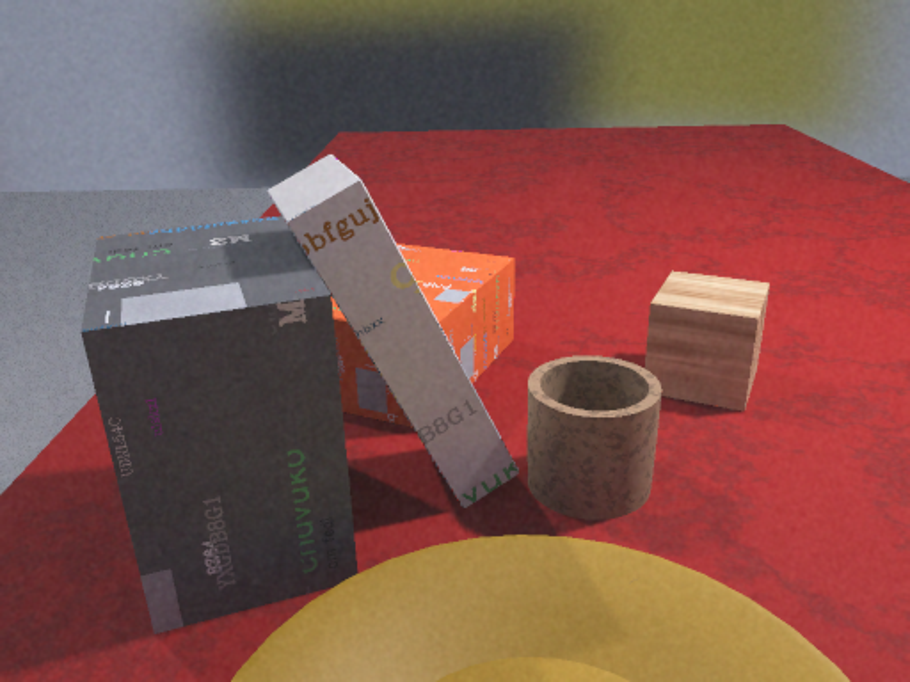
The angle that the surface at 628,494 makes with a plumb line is 1 deg.
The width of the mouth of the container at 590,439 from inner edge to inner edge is 0.044 m.
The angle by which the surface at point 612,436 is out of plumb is 0 deg.
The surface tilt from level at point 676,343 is 90 deg.
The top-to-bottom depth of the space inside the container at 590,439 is 0.044 m.
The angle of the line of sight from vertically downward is 65 deg.
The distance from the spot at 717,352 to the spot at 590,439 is 0.119 m.
